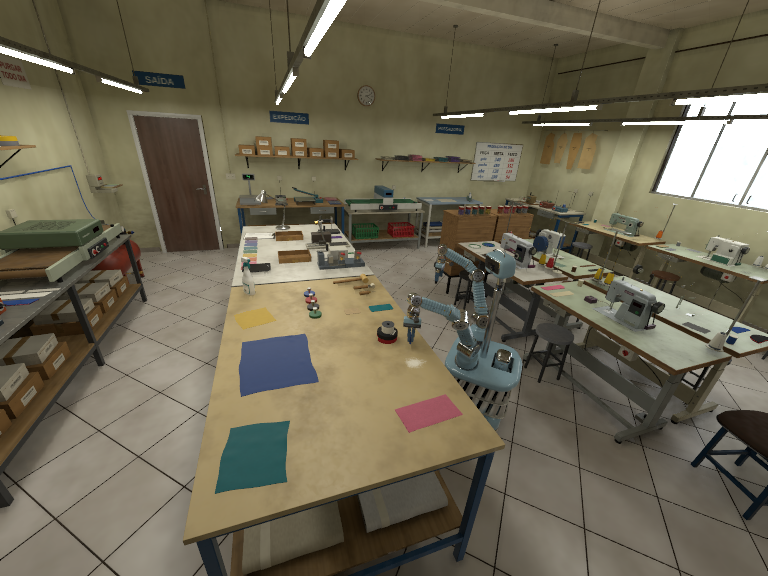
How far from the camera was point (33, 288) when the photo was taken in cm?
228.7

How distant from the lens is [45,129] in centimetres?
339.2

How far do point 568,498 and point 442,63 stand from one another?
6.221 meters

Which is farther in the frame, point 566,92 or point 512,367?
point 566,92

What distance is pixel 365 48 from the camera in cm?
502.4

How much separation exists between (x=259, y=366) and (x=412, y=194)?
535.6 cm

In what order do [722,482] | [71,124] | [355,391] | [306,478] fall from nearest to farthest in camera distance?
[306,478], [355,391], [722,482], [71,124]

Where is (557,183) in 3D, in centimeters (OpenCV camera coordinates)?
(346.0, -208.4, 638.2)

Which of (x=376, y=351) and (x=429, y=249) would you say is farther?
(x=429, y=249)

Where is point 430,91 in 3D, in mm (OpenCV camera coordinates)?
(814, -3440, 5604)

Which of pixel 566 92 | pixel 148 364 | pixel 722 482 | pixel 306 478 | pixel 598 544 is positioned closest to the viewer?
pixel 306 478

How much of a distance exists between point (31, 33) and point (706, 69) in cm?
784.4

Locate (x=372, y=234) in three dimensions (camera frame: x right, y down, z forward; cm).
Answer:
(-21.5, -100.0, 598.5)

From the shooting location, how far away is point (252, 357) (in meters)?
1.633

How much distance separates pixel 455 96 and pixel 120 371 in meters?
6.257

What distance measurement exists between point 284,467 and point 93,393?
2.351m

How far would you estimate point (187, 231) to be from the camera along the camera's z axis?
5.223m

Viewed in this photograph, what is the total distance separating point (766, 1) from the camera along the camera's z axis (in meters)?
3.415

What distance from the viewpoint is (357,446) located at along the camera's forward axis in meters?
1.200

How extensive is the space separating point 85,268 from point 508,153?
22.639ft

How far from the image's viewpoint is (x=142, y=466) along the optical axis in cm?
197.2

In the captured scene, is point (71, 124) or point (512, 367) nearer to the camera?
point (512, 367)

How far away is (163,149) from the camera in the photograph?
4672 millimetres
